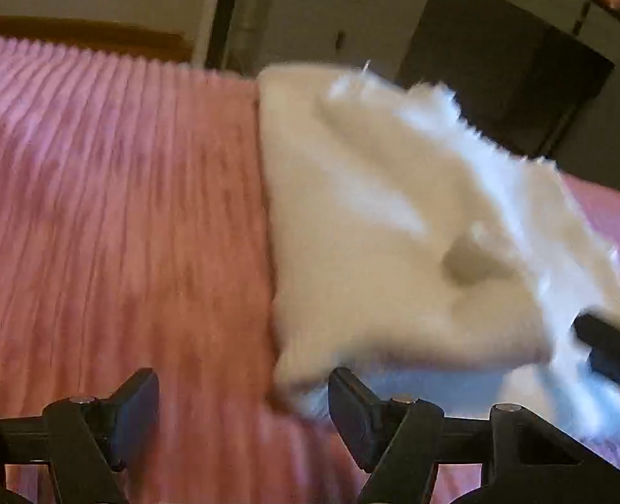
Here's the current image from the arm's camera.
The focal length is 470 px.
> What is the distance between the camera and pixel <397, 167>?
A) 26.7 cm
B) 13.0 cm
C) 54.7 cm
A
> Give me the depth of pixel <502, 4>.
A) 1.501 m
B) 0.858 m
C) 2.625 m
A
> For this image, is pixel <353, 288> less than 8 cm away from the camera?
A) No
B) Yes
A
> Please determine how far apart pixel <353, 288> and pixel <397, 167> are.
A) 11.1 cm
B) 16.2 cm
A
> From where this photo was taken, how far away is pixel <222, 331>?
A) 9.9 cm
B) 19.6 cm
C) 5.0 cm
B
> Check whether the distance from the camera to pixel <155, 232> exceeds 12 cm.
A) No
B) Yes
B
